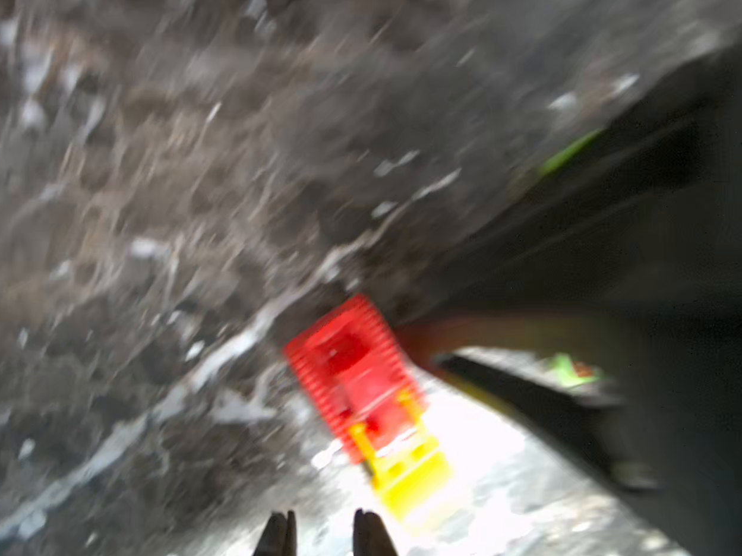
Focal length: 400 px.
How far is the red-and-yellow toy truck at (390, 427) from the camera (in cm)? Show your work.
True span ≈ 6.7 cm
Opposite edges: (321, 319), (434, 495)
Span in pixels = sqrt((434 - 321)^2 + (495 - 319)^2) = 209 px
Depth = focal length * true span / span in pixels = 400 * 6.7 / 209 = 12.8 cm
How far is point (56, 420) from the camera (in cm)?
12.1
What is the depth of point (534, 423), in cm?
9.3
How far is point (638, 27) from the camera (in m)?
0.157
